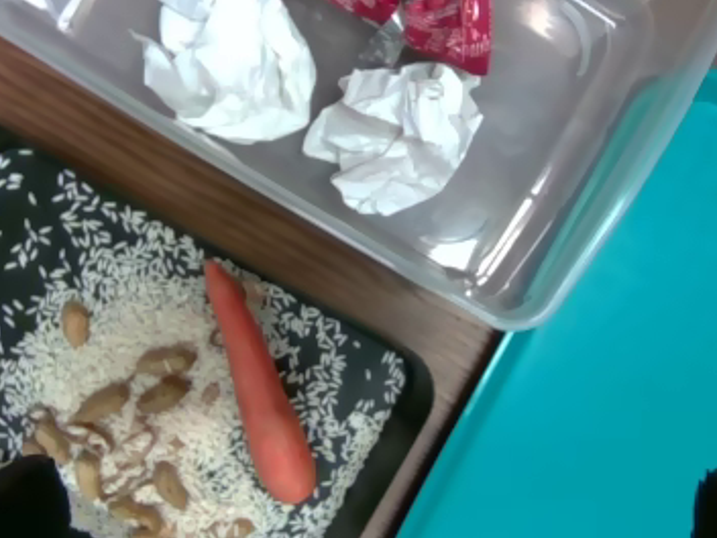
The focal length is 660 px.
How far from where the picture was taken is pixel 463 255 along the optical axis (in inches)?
13.97

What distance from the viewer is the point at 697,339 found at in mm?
359

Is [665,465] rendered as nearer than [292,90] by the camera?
No

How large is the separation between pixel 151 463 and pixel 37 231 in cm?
13.6

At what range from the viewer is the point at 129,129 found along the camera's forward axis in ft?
1.16

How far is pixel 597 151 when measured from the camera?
0.34 m

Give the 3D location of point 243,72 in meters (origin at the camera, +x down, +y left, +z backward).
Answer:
(-0.089, 0.052, -0.300)

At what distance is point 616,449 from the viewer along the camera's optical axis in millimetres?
362

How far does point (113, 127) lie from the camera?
352mm

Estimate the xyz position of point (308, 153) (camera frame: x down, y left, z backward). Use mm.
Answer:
(-59, 25, -338)

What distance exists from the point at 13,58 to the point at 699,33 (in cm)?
33.1

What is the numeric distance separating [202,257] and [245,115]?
0.09 metres

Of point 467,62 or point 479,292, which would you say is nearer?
point 467,62

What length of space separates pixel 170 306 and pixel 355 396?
0.11m

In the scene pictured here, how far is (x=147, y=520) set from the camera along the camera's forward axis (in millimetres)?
349

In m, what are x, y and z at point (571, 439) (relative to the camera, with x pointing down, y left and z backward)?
(0.094, -0.118, -0.362)

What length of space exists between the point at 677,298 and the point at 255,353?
0.23 m

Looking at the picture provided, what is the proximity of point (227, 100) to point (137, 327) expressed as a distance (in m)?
0.13

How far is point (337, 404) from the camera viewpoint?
1.178 feet

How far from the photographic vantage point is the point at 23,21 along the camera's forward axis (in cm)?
34.3
